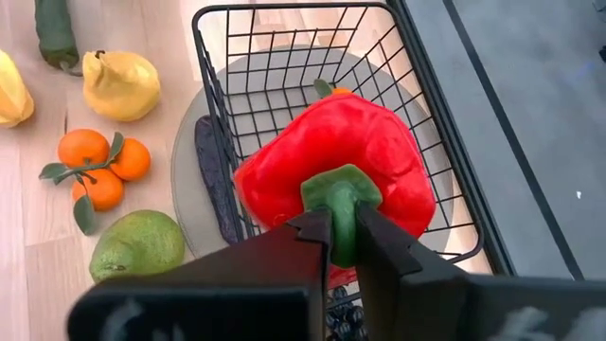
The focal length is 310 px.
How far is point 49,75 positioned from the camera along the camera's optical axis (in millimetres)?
350

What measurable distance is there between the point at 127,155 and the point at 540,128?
7.079ft

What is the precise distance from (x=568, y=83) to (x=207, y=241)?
2511 millimetres

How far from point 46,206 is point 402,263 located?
1.247 ft

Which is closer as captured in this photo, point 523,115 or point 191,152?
point 191,152

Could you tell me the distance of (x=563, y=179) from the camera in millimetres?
1715

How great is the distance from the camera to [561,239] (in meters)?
1.60

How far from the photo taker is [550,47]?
201.7 cm

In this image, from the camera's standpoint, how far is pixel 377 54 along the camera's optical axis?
1.578 ft

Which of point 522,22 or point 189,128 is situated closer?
point 189,128

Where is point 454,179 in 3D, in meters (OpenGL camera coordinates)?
(0.221, -0.014, -0.447)

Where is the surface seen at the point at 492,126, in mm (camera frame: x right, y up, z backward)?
(1050, 241, -1691)

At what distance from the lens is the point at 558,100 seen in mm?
1886

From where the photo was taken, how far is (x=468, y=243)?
41.2 centimetres

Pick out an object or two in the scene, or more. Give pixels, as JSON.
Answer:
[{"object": "pepper", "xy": [336, 170]}]

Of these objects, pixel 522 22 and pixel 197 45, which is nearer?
pixel 197 45

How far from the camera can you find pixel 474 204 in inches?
16.35

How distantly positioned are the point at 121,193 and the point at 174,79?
157mm
